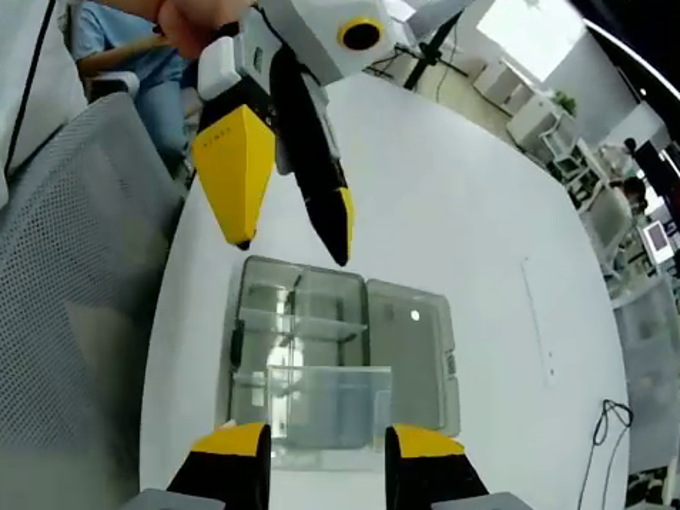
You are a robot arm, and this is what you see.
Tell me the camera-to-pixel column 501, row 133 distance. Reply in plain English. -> The depth is 3.103 metres.
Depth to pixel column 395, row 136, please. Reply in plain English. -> 0.546 metres.
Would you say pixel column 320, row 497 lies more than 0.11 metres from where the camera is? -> yes
